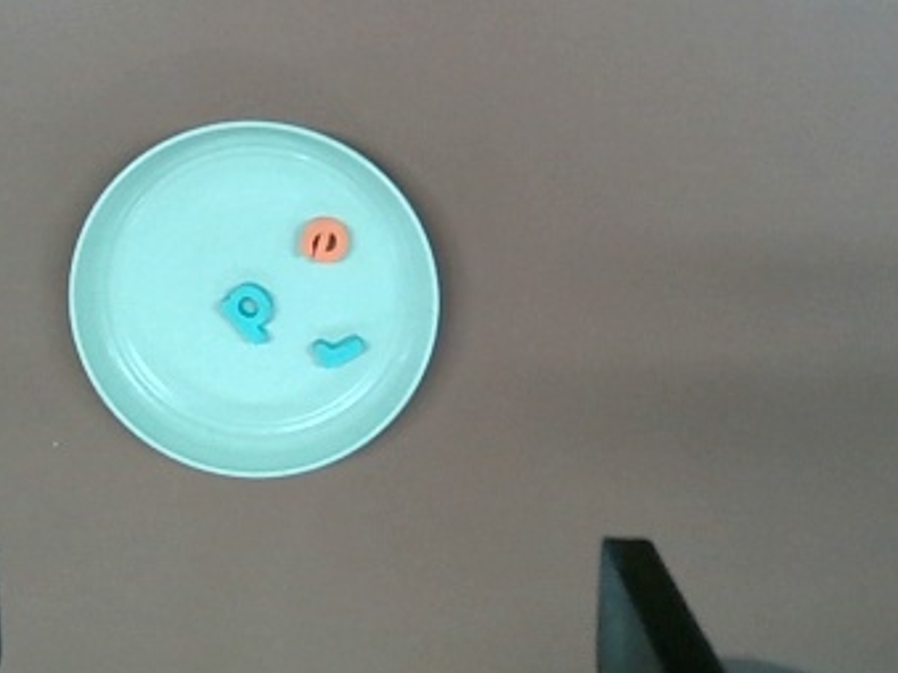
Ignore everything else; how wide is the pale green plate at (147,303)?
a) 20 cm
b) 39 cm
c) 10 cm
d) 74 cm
a
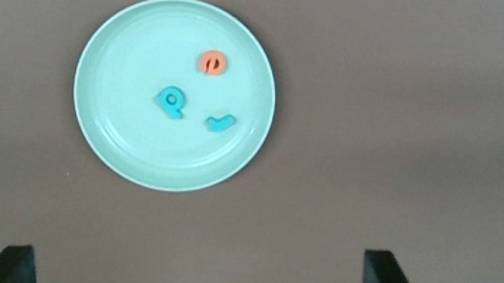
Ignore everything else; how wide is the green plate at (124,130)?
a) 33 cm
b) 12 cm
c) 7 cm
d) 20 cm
d
